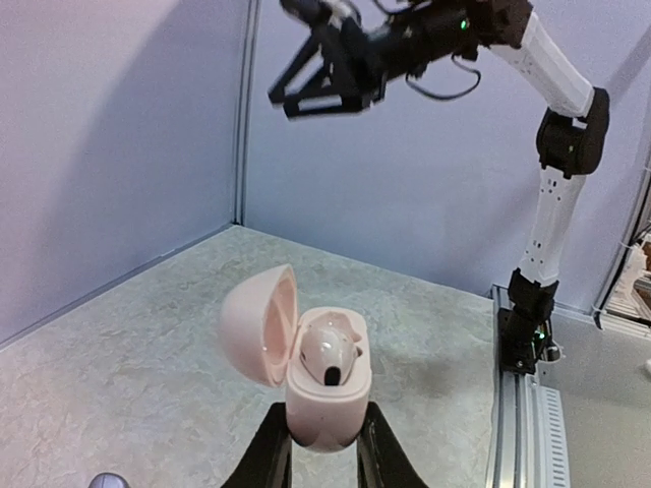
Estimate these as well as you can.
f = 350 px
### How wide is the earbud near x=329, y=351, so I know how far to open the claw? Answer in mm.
About 13 millimetres across.

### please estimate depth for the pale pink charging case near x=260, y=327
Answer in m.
Approximately 0.073 metres.

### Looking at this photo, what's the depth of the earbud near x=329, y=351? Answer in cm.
Around 7.5 centimetres.

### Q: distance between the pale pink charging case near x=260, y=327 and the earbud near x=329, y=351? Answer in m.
0.016 metres or so.

